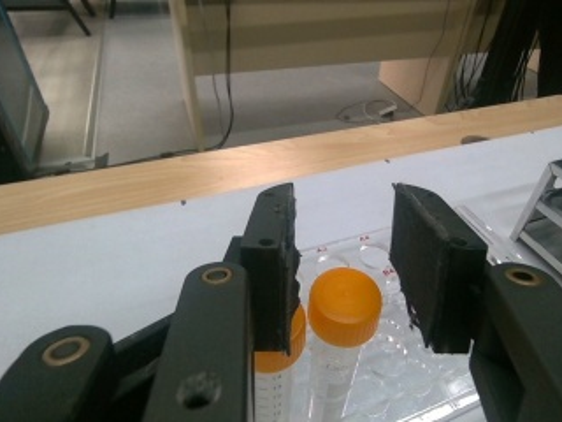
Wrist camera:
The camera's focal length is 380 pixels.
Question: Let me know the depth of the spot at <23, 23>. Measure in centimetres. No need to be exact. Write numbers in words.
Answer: three hundred nine centimetres

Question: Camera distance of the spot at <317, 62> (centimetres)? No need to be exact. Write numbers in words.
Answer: one hundred fifty-one centimetres

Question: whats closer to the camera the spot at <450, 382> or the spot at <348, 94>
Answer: the spot at <450, 382>

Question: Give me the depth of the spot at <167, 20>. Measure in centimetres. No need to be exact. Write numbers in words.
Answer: three hundred twenty-five centimetres

